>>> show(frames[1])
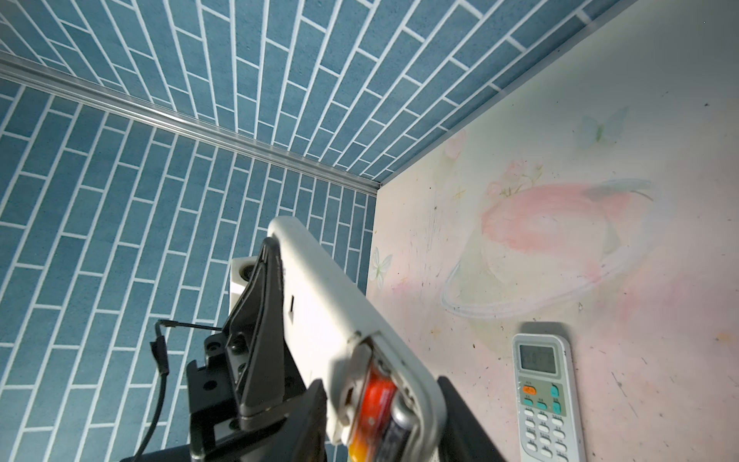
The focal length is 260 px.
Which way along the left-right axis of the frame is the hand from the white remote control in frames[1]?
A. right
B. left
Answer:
B.
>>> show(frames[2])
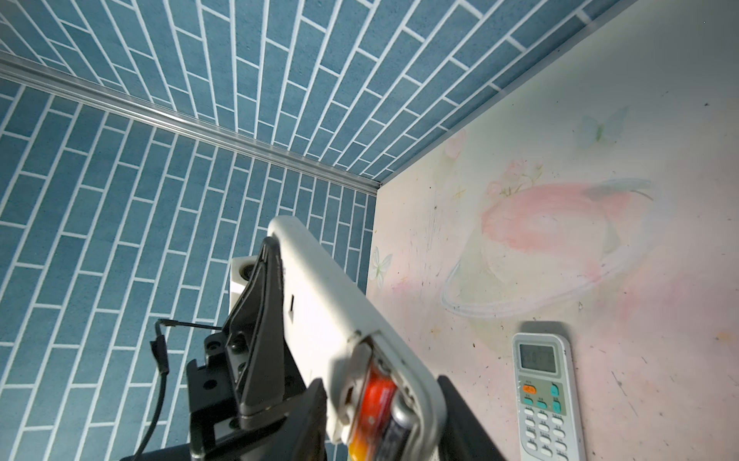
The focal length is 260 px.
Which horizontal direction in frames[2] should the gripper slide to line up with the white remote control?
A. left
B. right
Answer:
B.
